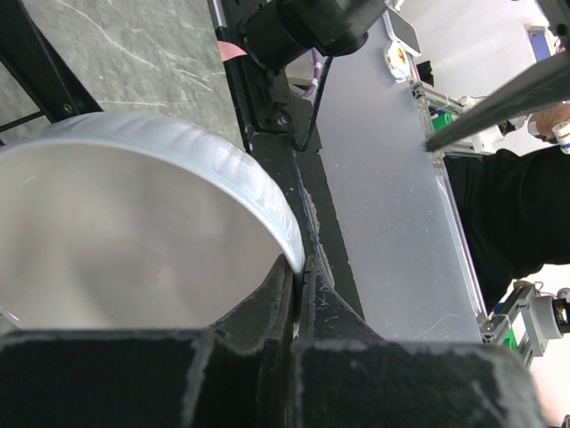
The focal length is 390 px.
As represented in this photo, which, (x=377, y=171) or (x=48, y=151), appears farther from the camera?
(x=377, y=171)

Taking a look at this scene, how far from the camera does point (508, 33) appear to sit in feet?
6.383

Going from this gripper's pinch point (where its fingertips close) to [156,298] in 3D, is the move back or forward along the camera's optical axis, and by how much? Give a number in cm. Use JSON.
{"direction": "forward", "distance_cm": 2.9}

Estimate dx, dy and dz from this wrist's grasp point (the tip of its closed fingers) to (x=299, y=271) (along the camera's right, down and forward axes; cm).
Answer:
(-0.3, -0.1, -2.9)

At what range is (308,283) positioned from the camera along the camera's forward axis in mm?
106

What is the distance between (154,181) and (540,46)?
247.7 cm

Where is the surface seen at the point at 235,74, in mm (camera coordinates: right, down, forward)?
(-52, -149, 418)

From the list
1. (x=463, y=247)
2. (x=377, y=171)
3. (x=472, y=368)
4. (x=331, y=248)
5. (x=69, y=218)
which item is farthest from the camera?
(x=463, y=247)

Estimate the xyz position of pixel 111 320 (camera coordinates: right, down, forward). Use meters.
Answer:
(-0.075, 0.047, 0.175)

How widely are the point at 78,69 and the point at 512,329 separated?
974 millimetres

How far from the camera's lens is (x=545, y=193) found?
3.148 feet

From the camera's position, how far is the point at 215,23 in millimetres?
417

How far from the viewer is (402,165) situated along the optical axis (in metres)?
0.664

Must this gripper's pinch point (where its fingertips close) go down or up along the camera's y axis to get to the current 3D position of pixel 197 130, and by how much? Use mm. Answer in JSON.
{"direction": "up", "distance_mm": 44}

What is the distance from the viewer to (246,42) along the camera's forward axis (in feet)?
1.372

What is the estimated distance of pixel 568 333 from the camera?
35.26 inches

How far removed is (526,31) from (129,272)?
2432 millimetres

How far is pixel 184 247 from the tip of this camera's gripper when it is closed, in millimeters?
56

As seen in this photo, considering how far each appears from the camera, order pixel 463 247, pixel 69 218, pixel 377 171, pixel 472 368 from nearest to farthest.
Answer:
pixel 472 368
pixel 69 218
pixel 377 171
pixel 463 247

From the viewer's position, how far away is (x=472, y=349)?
0.104 ft

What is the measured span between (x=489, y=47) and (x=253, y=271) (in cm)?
236.2

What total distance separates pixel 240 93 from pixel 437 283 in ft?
1.531

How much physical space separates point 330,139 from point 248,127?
14.4 cm

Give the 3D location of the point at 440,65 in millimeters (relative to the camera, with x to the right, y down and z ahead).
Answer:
(898, -857, 2143)

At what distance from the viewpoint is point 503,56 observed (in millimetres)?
2022

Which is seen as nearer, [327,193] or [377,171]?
[327,193]

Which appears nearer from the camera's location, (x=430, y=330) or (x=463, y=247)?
(x=430, y=330)
